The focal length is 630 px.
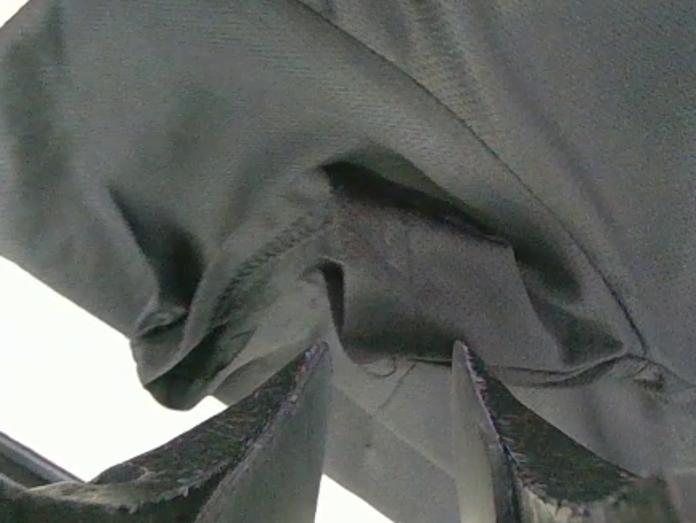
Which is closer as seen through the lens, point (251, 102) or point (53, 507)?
point (53, 507)

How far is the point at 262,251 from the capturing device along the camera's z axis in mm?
195

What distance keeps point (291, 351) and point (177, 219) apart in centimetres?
5.6

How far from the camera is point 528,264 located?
0.167 meters

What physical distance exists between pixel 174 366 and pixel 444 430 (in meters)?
0.092

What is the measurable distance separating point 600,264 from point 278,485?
0.338 feet

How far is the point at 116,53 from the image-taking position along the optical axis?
0.190m

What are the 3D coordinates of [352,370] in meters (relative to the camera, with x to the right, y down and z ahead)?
(0.002, 0.036, 0.207)

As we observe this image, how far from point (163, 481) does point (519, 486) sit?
4.1cm

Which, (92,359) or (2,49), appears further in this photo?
(92,359)

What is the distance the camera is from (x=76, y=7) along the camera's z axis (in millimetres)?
188

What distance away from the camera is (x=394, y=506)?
23.1cm

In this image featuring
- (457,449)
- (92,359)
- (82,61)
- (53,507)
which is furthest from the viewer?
(92,359)

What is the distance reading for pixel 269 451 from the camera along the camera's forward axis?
0.302 feet

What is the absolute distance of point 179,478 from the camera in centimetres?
7.5

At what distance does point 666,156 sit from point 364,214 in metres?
0.076

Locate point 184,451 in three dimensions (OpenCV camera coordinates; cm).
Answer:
(-2.2, 2.6, 8.8)

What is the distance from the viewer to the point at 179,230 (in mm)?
209

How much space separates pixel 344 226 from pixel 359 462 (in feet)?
0.330

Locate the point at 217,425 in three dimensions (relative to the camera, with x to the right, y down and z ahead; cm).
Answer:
(-2.0, 2.5, 9.8)

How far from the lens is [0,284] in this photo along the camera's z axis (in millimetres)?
260

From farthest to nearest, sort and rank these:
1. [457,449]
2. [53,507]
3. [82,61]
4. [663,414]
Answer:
[82,61] > [663,414] > [457,449] > [53,507]

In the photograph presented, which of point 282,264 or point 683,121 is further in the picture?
point 282,264
